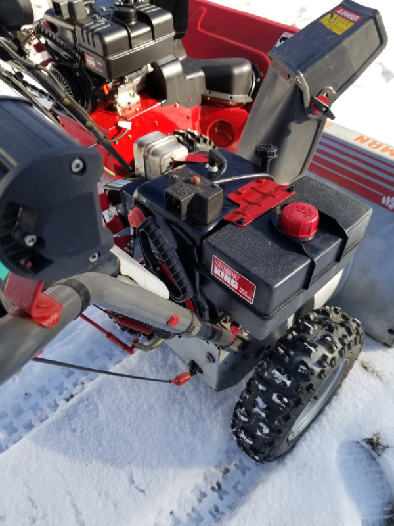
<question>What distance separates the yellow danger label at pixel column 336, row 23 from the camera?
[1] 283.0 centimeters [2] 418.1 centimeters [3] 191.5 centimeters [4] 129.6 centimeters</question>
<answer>4</answer>
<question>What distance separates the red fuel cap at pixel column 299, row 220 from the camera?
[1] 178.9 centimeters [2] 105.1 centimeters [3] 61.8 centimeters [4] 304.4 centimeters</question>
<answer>2</answer>
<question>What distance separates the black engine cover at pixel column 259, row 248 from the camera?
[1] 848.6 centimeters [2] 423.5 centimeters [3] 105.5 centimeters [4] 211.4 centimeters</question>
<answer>3</answer>
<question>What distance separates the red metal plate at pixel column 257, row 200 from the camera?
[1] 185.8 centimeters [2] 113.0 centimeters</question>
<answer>2</answer>
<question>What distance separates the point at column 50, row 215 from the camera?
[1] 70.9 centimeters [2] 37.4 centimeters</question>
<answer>1</answer>
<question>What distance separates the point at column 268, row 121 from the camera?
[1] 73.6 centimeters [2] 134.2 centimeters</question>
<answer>2</answer>
